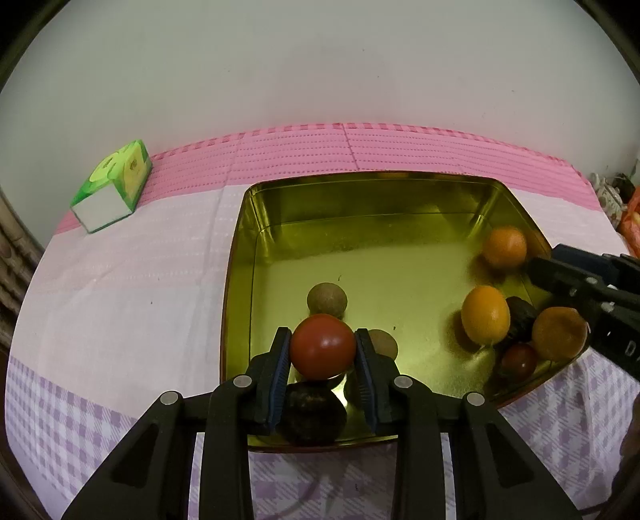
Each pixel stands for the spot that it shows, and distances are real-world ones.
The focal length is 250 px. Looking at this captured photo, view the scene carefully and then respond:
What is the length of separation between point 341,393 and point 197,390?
96 mm

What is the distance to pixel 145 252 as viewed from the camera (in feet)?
0.690

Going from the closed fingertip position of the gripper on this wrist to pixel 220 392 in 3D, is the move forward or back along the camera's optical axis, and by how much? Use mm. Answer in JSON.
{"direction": "back", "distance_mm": 60}

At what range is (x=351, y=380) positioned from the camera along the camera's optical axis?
140mm

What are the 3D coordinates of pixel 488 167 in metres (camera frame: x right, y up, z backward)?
(0.255, 0.157, -0.286)

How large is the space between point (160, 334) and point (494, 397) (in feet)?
0.830

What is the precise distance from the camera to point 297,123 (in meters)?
0.347

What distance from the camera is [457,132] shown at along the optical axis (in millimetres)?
341

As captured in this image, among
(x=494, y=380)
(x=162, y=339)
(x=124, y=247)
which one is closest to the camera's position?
(x=494, y=380)

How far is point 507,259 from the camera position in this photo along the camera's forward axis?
15.9 centimetres

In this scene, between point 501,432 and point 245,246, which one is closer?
point 501,432

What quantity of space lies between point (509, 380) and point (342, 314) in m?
0.131

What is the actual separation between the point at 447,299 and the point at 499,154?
34.2 centimetres

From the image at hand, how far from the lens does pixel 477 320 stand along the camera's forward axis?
0.130m

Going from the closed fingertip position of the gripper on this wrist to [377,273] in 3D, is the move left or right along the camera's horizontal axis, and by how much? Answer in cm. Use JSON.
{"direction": "right", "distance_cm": 4.3}

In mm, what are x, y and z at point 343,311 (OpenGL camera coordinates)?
(16, -28, -168)

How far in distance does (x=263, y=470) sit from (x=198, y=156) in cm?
39.3

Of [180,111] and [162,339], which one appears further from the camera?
[180,111]

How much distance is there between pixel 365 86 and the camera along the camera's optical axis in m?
0.298

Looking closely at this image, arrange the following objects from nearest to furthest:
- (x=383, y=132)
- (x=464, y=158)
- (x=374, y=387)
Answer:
1. (x=374, y=387)
2. (x=464, y=158)
3. (x=383, y=132)

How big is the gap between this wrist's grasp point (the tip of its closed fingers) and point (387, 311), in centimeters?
6.0

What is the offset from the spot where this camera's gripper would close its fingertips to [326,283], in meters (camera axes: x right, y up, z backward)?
(0.004, 0.027, -0.025)

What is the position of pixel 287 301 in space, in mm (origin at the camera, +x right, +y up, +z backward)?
(-24, -22, -175)

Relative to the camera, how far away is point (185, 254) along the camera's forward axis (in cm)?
20.5

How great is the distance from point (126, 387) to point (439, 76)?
55.1 centimetres

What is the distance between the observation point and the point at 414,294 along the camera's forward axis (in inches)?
6.84

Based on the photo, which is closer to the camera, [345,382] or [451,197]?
[345,382]
